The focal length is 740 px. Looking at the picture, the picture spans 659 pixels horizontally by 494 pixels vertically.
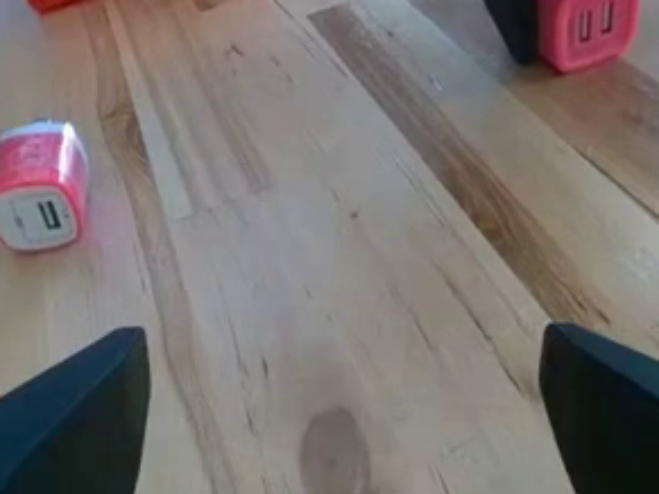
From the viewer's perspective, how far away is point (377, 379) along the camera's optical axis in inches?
7.46

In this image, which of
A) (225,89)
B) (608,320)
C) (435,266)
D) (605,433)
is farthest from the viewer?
(225,89)

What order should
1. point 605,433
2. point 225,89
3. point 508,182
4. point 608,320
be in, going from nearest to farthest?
point 605,433 < point 608,320 < point 508,182 < point 225,89

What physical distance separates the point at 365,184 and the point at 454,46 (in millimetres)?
89

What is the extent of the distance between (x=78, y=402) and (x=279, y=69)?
24.8 cm

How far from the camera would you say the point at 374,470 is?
172 mm

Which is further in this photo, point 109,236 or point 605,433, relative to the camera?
point 109,236

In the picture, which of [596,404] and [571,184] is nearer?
[596,404]

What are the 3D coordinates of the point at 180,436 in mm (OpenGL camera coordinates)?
(-38, -48, -186)

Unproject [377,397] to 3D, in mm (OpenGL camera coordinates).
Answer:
(12, -37, -185)

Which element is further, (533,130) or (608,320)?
(533,130)

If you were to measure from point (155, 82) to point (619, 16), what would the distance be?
18.8 centimetres

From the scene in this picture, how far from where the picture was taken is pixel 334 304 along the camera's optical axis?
209 millimetres

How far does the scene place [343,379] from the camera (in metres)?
0.19

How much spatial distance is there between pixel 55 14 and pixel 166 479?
0.990 ft

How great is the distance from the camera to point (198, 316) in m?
0.21

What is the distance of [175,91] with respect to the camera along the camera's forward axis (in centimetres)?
31.1

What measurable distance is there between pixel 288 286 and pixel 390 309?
3.2cm

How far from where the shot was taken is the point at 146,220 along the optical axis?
25.0cm

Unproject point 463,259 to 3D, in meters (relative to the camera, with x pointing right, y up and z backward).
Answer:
(0.038, -0.003, -0.214)

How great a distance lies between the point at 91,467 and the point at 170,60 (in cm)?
27.8

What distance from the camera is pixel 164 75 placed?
0.32 metres

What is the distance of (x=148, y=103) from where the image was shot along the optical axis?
30.6cm
